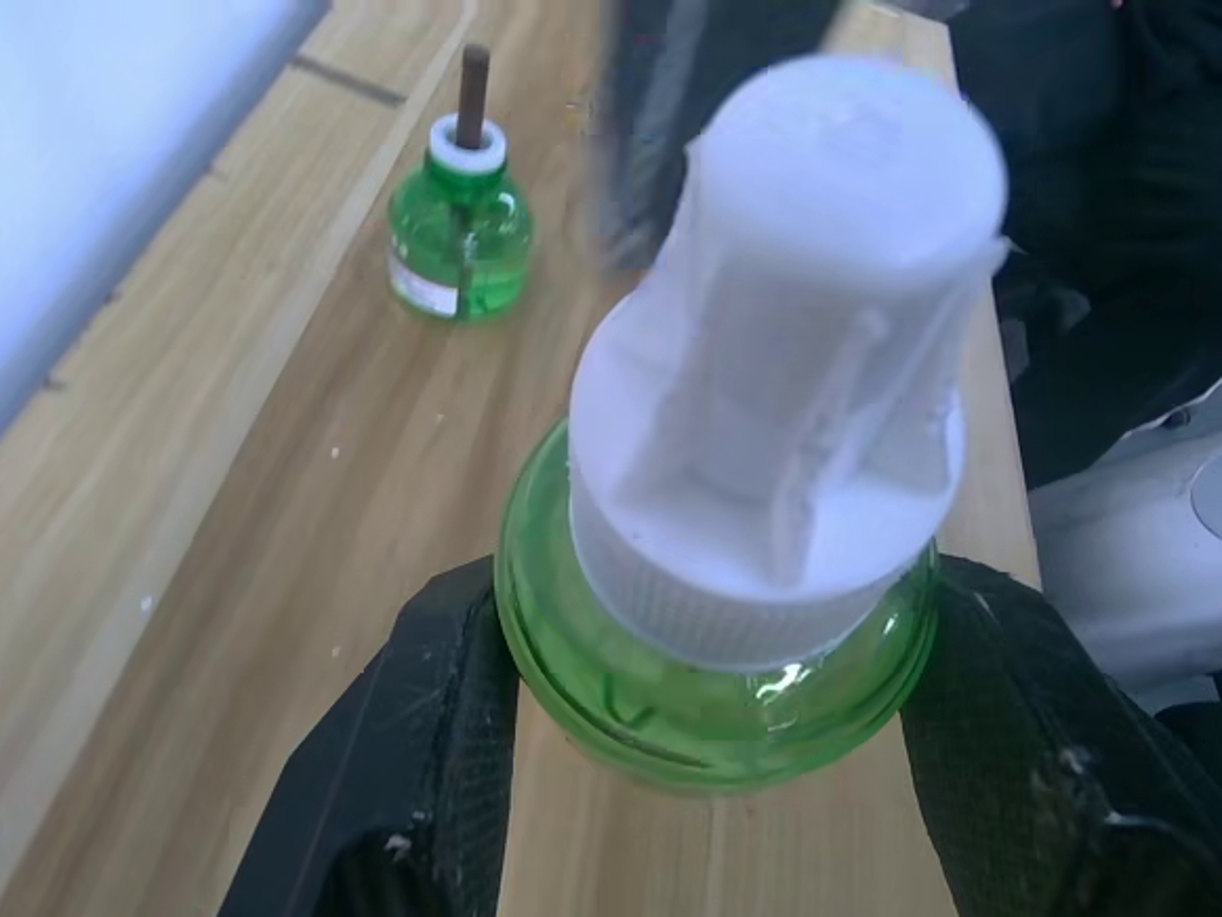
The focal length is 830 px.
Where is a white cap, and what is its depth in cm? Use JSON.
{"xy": [766, 430], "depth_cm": 5.5}
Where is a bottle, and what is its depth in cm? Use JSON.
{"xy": [457, 211], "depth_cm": 22.8}
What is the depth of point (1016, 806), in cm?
6.6
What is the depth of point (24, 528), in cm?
19.3
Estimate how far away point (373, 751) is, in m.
0.06
